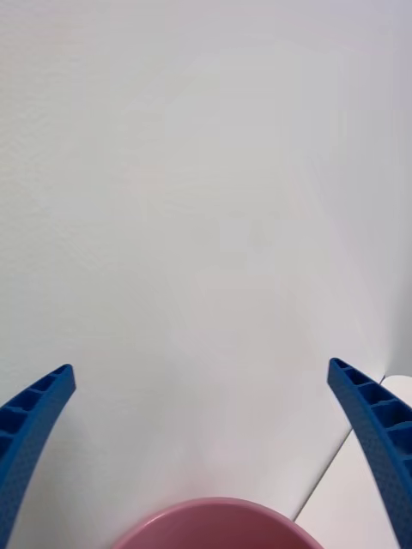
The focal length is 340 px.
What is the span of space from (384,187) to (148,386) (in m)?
0.416

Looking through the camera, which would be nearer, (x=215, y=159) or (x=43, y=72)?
(x=43, y=72)

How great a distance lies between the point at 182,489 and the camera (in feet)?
0.848

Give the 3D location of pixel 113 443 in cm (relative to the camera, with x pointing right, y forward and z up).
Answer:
(-5.6, 20.7, -10.4)

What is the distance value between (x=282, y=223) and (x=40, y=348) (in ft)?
0.723

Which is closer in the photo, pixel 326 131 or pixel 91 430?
pixel 91 430

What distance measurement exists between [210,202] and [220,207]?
11 millimetres

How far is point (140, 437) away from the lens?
0.727ft

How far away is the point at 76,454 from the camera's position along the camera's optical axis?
190mm

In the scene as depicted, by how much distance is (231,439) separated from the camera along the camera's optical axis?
0.295m

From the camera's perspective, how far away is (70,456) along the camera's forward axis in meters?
0.188

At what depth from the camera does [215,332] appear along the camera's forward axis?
26.0cm

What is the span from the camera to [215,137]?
229 mm

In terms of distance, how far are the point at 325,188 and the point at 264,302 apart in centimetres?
14.2

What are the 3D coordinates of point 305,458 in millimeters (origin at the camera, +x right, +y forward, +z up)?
(129, 427, -232)

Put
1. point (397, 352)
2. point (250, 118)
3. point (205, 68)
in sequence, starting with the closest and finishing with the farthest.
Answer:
point (205, 68) < point (250, 118) < point (397, 352)

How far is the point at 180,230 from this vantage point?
0.221 m

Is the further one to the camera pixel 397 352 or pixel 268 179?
pixel 397 352

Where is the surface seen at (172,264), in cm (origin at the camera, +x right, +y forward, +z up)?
(-2.1, 22.1, 0.8)

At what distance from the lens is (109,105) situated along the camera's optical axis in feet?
0.575

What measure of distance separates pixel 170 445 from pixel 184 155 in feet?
0.663

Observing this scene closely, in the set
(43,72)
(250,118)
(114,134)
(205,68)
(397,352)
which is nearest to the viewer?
(43,72)

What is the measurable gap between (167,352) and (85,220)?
0.338ft
